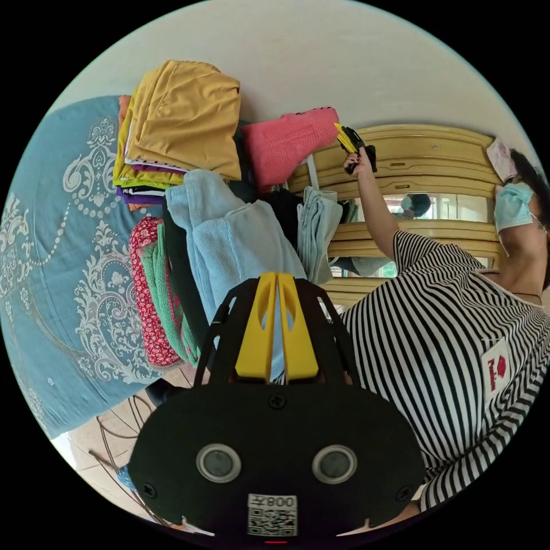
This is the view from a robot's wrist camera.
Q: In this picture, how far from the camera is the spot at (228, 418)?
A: The depth is 4.1 cm.
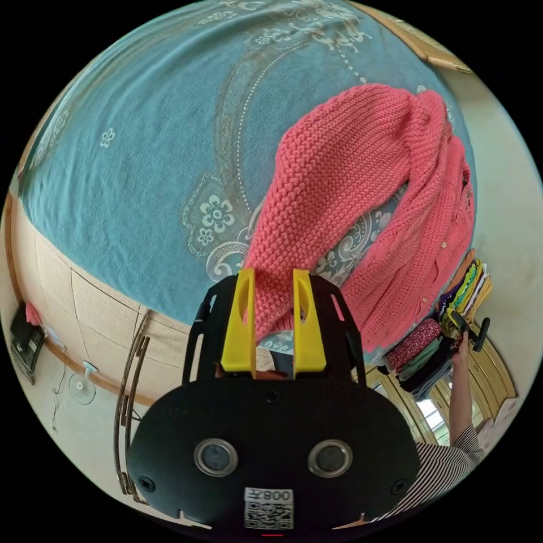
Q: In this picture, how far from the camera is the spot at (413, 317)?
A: The depth is 45.2 cm.
